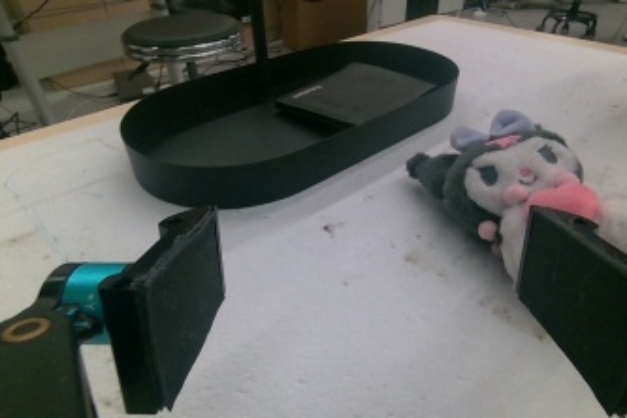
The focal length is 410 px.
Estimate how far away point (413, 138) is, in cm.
32.4
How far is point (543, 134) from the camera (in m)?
0.207
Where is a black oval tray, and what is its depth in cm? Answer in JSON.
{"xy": [219, 153], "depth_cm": 30.4}
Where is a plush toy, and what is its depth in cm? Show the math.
Location: (513, 172)
Edges: (490, 241), (575, 156)
Size in pixels = sqrt((575 - 490)**2 + (241 - 156)**2) = 120 px
Real size ~ 5.8 cm
Depth = focal length * real size / size in pixels = 410 * 5.8 / 120 = 19.8 cm
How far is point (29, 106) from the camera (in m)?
1.679
